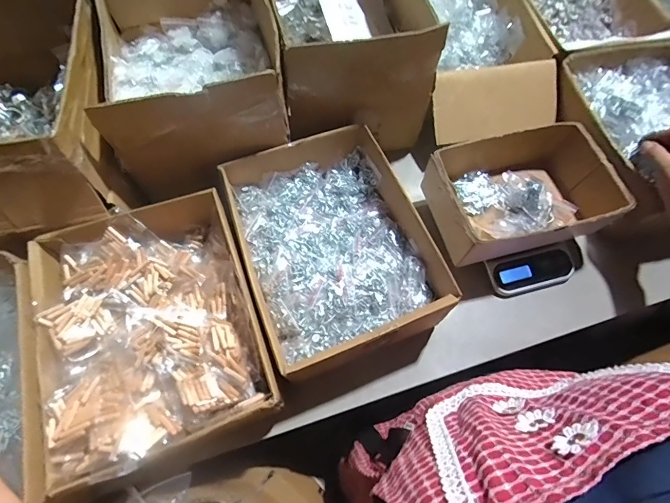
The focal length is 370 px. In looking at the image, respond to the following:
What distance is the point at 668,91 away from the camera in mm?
663

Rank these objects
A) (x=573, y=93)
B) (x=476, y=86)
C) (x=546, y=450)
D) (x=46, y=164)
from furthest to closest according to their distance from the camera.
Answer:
(x=573, y=93) → (x=476, y=86) → (x=46, y=164) → (x=546, y=450)

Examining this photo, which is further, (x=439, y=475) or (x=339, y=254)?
(x=339, y=254)

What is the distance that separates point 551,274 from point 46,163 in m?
0.72

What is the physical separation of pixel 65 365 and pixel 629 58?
102.7 centimetres

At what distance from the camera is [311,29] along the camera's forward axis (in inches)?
26.43

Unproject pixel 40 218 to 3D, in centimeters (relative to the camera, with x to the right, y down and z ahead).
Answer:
(-38.2, -4.3, 48.4)

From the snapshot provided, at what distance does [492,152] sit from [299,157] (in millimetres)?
312

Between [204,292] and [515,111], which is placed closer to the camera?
[204,292]

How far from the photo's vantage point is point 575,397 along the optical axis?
27.1cm

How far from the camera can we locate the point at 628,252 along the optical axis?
2.040ft

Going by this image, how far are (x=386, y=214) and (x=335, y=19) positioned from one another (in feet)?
1.19

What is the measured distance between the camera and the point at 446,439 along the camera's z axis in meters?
0.28

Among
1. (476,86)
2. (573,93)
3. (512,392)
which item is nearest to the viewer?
(512,392)

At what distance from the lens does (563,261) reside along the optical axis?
606mm

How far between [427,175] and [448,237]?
10.8 cm

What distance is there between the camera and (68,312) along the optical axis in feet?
1.47

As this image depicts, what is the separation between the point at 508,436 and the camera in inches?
10.10

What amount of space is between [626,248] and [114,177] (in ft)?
2.67

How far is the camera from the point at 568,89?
0.68 m

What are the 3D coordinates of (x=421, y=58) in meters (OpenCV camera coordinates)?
(0.122, -0.271, 0.525)

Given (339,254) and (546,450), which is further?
(339,254)

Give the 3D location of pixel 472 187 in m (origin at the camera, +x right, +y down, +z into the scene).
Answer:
(0.228, -0.105, 0.618)
